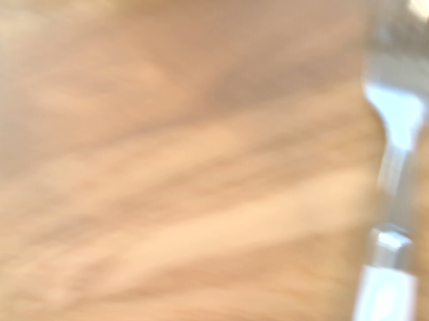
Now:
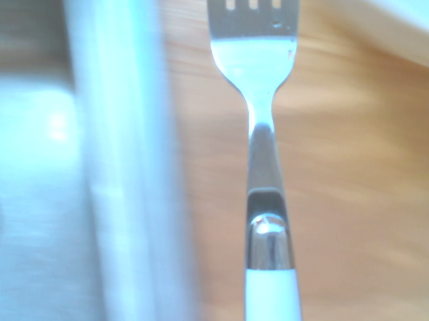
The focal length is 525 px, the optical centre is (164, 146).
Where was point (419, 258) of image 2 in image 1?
[114, 96]
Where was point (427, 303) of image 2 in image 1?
[134, 156]
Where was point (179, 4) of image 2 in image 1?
out of view
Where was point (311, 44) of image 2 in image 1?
out of view
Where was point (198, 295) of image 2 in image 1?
out of view
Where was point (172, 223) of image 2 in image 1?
out of view
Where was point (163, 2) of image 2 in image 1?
out of view
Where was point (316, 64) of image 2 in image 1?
out of view
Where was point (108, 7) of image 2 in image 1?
out of view
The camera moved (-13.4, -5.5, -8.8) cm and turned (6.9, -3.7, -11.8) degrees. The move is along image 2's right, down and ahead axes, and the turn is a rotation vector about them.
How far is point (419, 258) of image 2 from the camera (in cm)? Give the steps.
Match in image 1: (114, 96)
Lens distortion: small
Corrected for the turn = (114, 96) rotated by (-6.9, 3.7, 11.8) degrees = (153, 153)
Parallax in x = 153 − 419 = -266 px
Pixels from centre = 153 − 164 = -11 px
Depth = (focal length × move right − pixels from centre × move ahead) ÷ parallax = (525 × (-13.4) − (-11) × (-8.8)) ÷ (-266) = (-7035 − 96.8) ÷ (-266) = -7131.8 ÷ (-266) = 26.8 cm
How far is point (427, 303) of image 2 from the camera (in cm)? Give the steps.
Match in image 1: (134, 156)
Lens distortion: small
Corrected for the turn = (134, 156) rotated by (-6.9, 3.7, 11.8) degrees = (160, 216)
Parallax in x = 160 − 427 = -267 px
Pixels from centre = 160 − 164 = -4 px
Depth = (focal length × move right − pixels from centre × move ahead) ÷ parallax = (525 × (-13.4) − (-4) × (-8.8)) ÷ (-267) = (-7035 − 35.2) ÷ (-267) = -7070.2 ÷ (-267) = 26.5 cm
